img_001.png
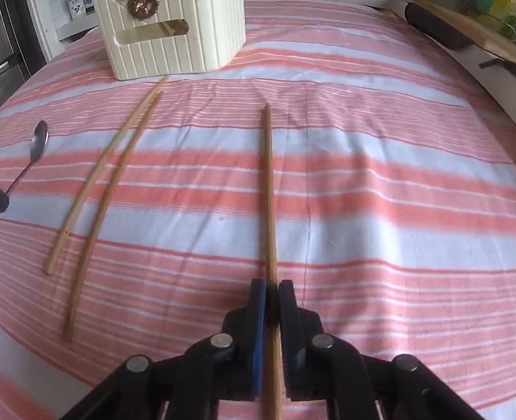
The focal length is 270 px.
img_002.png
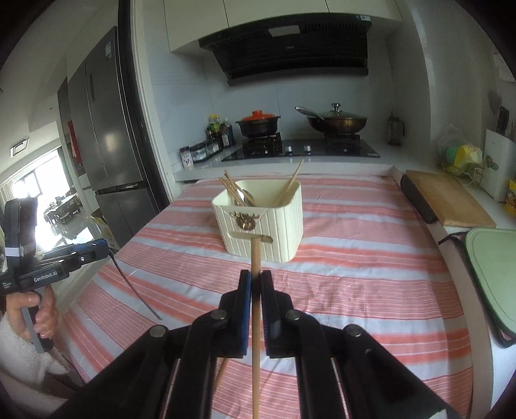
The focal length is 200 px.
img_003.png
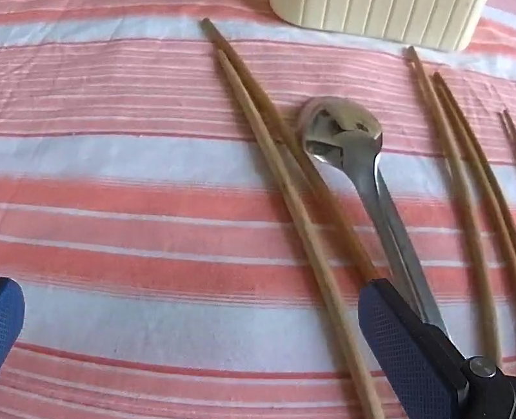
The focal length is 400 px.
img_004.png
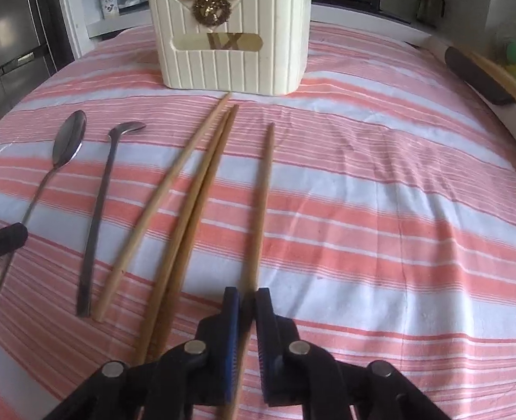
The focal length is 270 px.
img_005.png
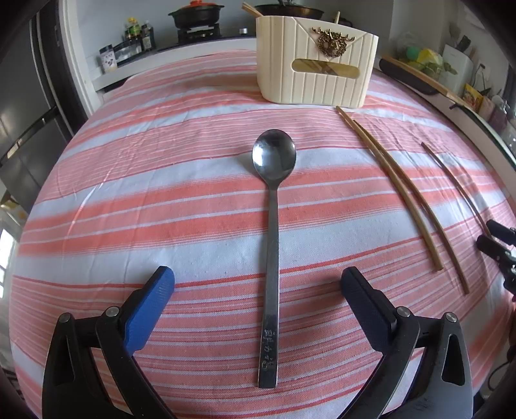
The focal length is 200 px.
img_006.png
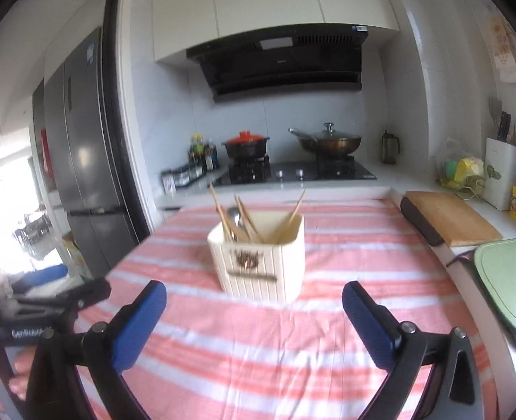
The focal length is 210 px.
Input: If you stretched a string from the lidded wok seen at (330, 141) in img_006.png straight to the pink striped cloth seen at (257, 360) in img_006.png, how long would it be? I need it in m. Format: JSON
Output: {"result_m": 0.841}
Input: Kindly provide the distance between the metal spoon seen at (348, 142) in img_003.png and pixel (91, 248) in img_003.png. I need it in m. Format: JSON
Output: {"result_m": 0.126}
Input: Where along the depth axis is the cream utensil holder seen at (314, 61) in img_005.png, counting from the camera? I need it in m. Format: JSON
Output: {"result_m": 0.185}
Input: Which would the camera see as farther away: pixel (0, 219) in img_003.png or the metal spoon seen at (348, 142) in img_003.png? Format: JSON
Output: {"result": "metal spoon seen at (348, 142) in img_003.png"}
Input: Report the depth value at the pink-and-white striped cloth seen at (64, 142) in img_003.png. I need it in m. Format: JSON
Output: {"result_m": 0.181}
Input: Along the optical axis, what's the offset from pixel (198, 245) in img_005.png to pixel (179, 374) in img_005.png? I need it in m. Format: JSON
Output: {"result_m": -0.047}
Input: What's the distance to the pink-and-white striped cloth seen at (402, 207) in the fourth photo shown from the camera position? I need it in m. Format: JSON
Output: {"result_m": 0.163}
